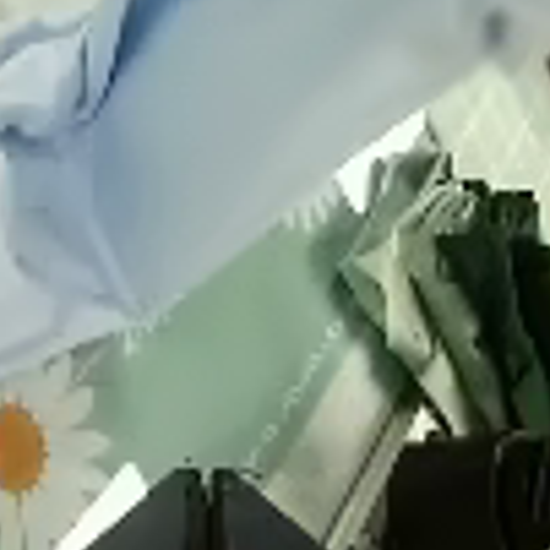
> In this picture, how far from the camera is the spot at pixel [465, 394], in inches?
33.3 in.
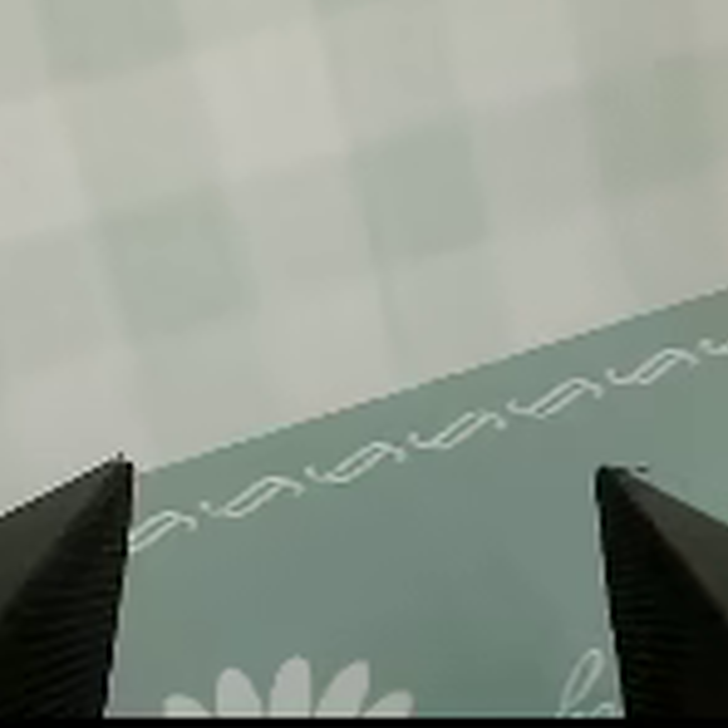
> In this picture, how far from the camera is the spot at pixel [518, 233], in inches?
14.7 in.
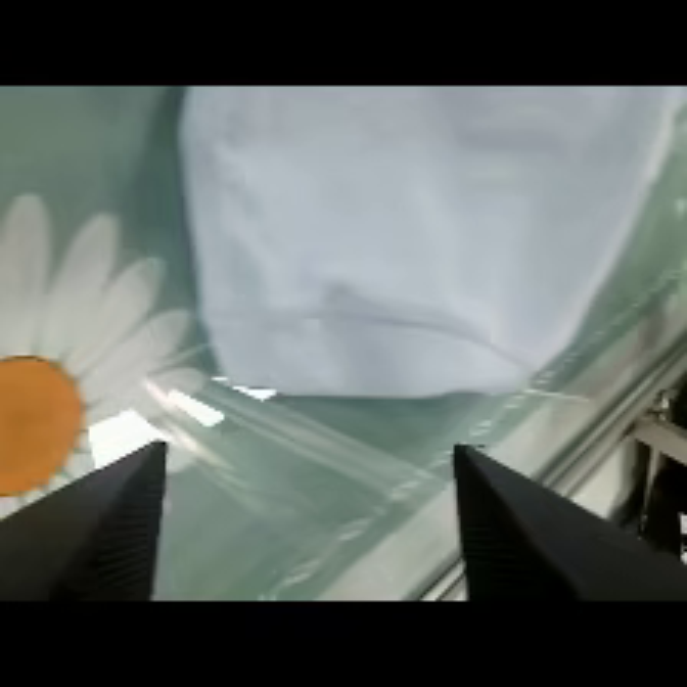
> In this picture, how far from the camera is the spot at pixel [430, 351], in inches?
12.2 in.
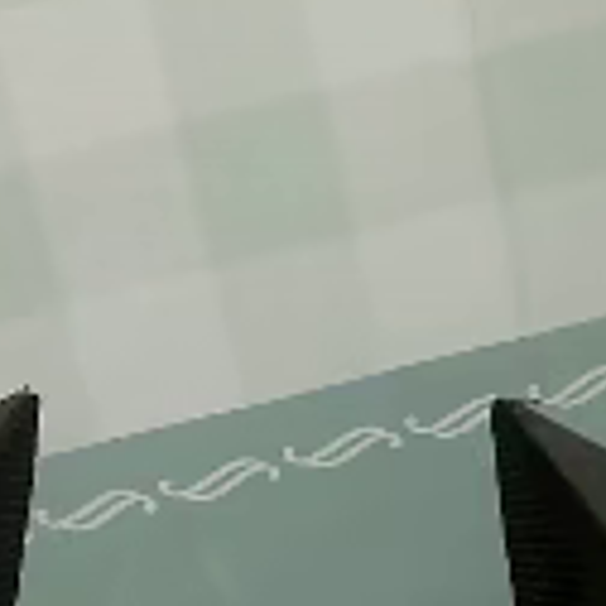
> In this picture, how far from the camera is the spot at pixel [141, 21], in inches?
11.3 in.
